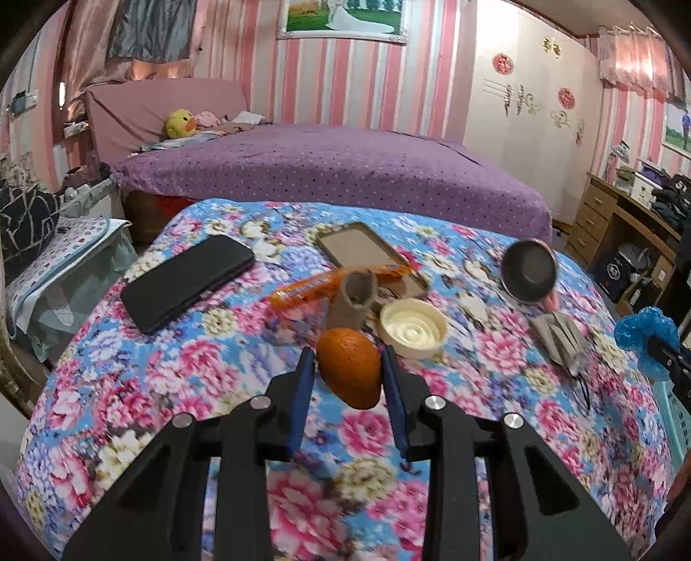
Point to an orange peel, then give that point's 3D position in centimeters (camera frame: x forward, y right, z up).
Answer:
[351, 367], at (10.9, 0.2, -3.5)

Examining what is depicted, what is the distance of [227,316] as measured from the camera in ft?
0.74

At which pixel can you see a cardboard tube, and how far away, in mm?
(351,302), 201 mm

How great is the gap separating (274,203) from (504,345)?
38.8 centimetres

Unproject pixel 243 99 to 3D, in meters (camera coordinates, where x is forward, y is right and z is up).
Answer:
(2.239, -1.127, 2.019)

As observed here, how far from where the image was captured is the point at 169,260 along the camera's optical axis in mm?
255

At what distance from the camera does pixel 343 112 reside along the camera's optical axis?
237.6 cm

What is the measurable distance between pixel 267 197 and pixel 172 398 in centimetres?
89.6

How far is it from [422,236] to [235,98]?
9.275ft

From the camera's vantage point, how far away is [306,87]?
2.21 metres

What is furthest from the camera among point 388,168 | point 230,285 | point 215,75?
point 215,75

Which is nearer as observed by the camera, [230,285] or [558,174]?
[230,285]

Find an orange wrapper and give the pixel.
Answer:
(329,285)

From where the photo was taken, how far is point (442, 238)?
35.9cm

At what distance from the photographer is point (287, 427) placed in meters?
0.07

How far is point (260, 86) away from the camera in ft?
7.22

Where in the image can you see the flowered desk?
[130, 409]

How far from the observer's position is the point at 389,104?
2277mm

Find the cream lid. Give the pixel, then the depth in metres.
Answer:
(412,328), 0.233 metres

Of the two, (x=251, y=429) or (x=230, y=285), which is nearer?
(x=251, y=429)

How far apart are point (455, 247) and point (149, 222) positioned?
4.333ft

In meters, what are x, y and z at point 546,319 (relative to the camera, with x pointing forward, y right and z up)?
(0.230, 0.218, -0.039)
